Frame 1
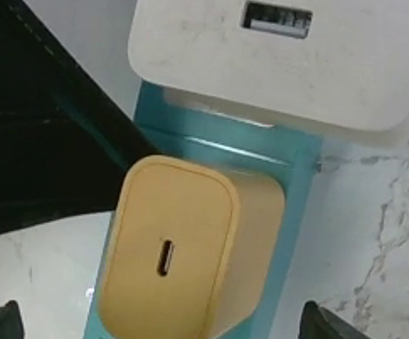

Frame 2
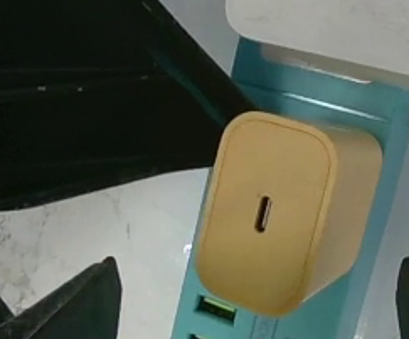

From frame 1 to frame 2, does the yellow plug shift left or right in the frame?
right
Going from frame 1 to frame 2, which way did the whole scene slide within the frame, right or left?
right
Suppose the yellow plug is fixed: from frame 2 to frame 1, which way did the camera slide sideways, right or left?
right
